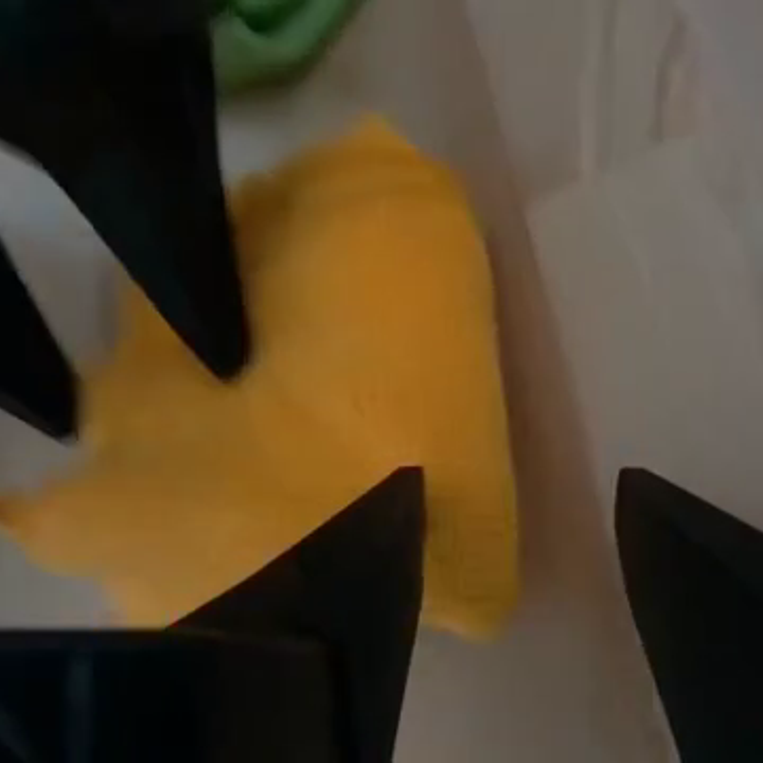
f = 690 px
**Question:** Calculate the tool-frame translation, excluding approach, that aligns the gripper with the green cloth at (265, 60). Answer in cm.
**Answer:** left by 6.9 centimetres and up by 7.7 centimetres

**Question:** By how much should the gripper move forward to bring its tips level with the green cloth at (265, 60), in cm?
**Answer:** ~11.6 centimetres

